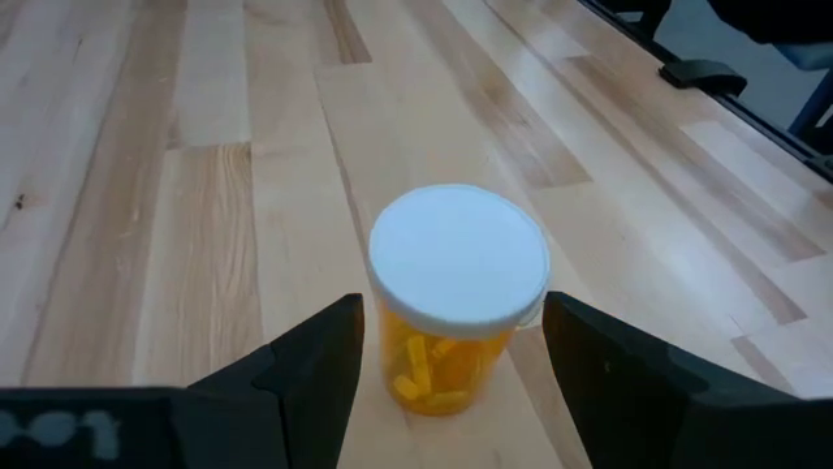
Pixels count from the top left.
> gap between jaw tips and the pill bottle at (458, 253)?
17 mm
